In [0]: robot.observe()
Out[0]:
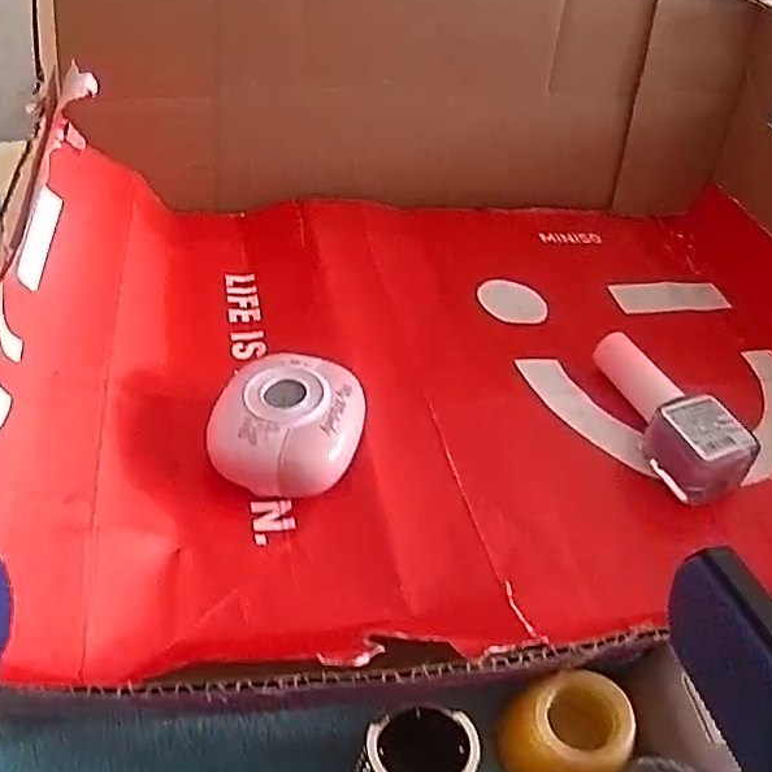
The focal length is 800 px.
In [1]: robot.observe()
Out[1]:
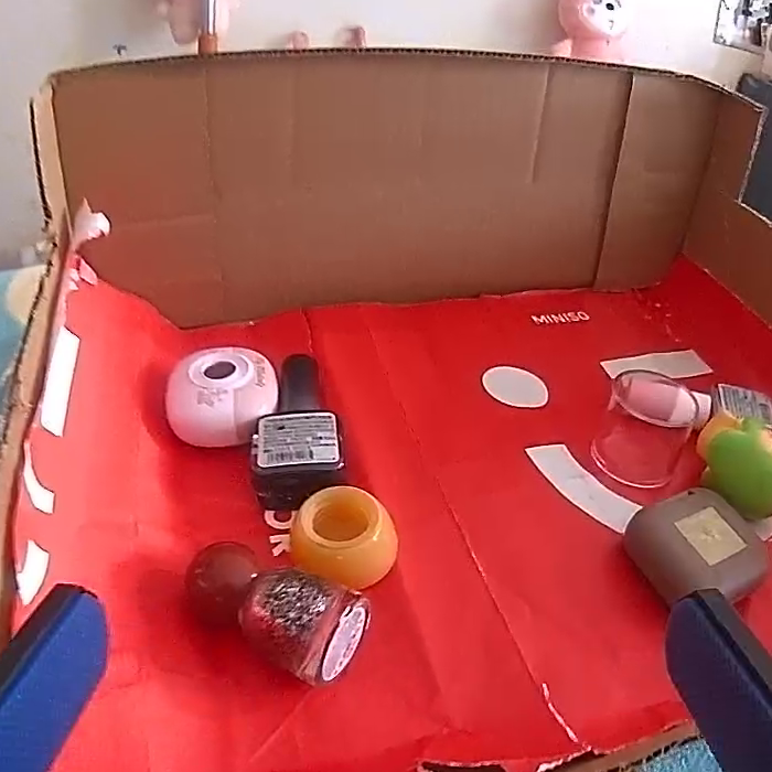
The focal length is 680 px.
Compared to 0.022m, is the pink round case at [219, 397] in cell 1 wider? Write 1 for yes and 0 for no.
1
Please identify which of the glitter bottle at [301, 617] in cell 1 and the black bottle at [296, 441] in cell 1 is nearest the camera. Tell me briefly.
The glitter bottle, by the look of it.
